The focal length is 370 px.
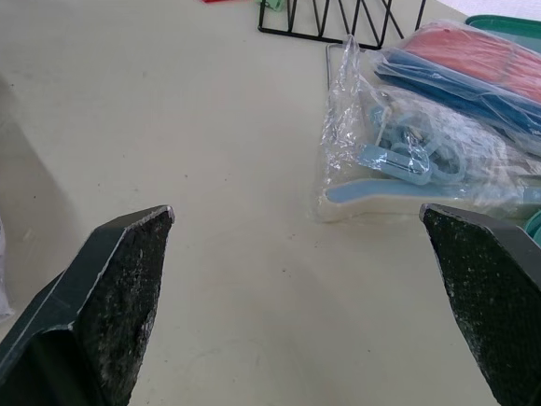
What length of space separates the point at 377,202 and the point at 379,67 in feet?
0.41

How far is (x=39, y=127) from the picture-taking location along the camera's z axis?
0.24m

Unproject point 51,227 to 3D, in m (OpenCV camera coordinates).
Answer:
(-0.115, 0.013, 0.189)

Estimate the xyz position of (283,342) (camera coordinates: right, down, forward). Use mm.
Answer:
(6, 63, 166)

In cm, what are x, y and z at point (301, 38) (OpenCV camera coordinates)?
(3.4, -17.9, 39.5)

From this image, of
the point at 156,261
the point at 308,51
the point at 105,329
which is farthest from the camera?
the point at 308,51

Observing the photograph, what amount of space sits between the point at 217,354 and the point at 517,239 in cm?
12.7

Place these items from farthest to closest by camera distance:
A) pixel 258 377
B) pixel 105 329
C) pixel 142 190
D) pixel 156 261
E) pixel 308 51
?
pixel 308 51 > pixel 142 190 > pixel 258 377 > pixel 156 261 > pixel 105 329

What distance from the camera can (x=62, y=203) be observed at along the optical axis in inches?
7.95

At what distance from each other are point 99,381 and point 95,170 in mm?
189

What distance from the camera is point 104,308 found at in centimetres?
6.2

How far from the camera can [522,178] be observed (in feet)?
0.72

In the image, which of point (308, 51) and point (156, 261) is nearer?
point (156, 261)

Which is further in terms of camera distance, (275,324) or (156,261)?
(275,324)

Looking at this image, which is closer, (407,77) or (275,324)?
(275,324)

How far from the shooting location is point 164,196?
0.718ft

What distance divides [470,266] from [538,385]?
25mm

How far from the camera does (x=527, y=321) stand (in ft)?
0.21

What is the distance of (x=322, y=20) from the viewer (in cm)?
40.3

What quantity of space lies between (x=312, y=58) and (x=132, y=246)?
341mm

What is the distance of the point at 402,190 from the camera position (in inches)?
8.14

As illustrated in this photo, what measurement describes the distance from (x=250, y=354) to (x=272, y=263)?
0.05 metres

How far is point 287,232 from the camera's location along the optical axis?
213 millimetres
